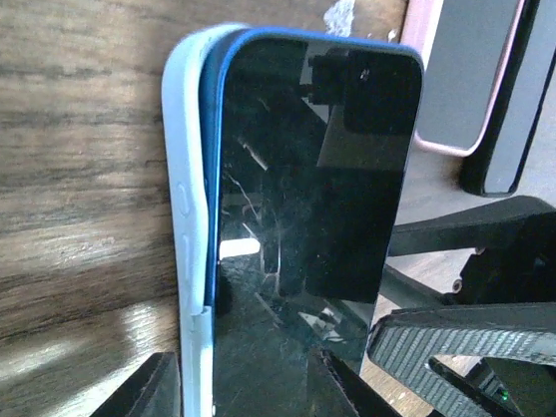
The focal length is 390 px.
(1) For the pink phone located at (461, 29), what's the left/right correction for the gripper?
a. left by 83 mm
b. right by 83 mm
Solution: b
(2) How much distance separates the camera from the pink phone located at (461, 29)?
a. 65 mm
b. 43 mm
c. 97 mm
d. 147 mm
Solution: d
